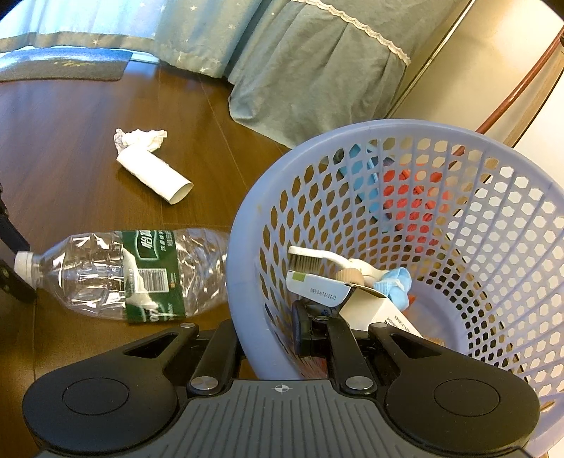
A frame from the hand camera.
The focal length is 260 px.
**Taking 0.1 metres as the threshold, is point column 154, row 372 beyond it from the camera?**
No

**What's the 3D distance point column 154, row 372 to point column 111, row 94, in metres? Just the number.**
0.627

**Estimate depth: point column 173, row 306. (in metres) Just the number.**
0.217

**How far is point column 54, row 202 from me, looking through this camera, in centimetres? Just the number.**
22.0

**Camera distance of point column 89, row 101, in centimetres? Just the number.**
37.6

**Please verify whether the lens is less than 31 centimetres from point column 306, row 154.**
Yes

